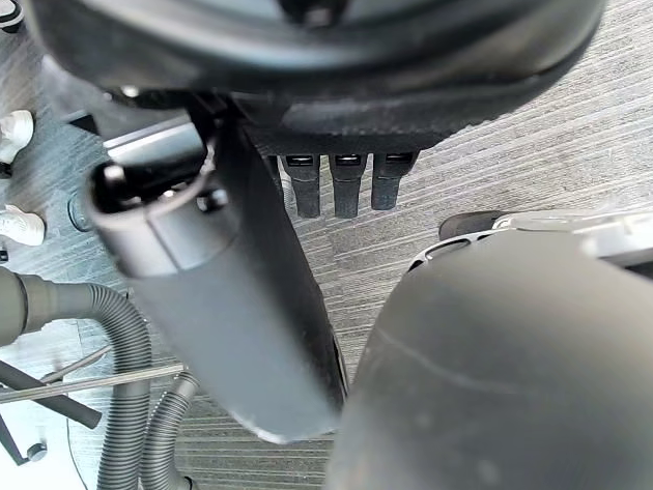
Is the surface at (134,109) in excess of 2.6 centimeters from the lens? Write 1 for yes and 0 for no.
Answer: 1
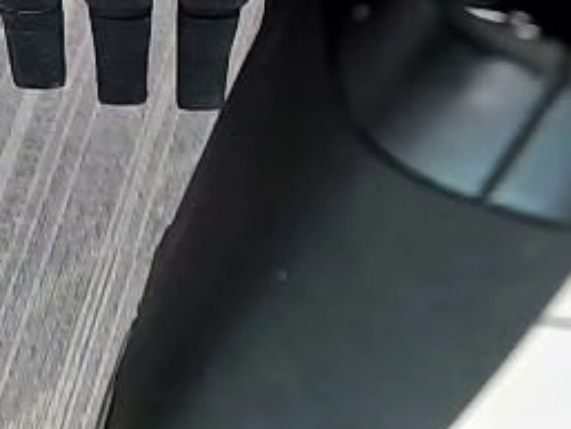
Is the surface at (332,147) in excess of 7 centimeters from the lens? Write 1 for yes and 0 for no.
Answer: 0
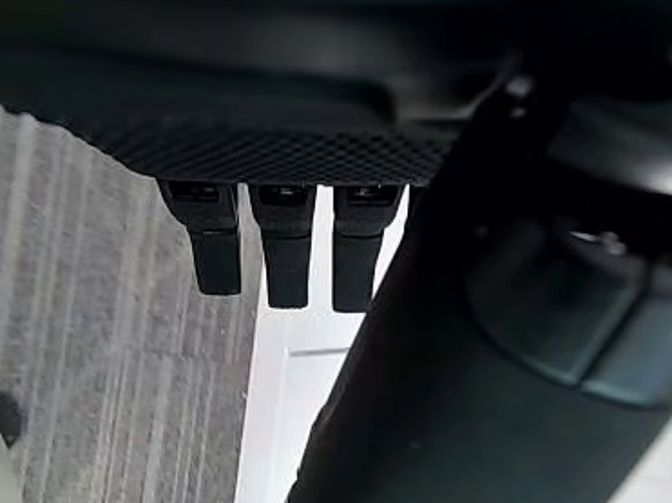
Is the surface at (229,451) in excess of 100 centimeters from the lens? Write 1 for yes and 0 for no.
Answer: 0
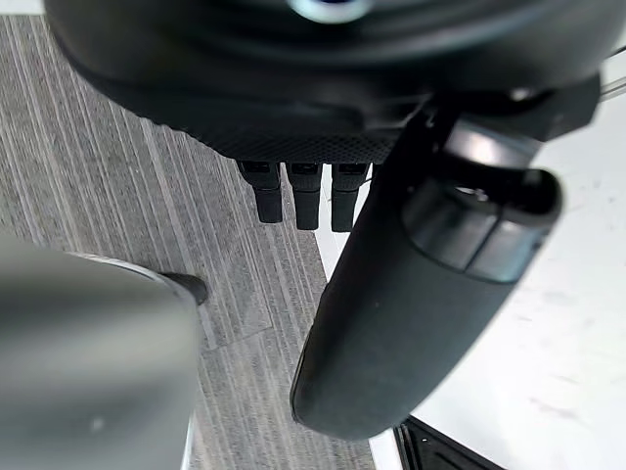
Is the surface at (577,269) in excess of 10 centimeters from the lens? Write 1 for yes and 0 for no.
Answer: 1
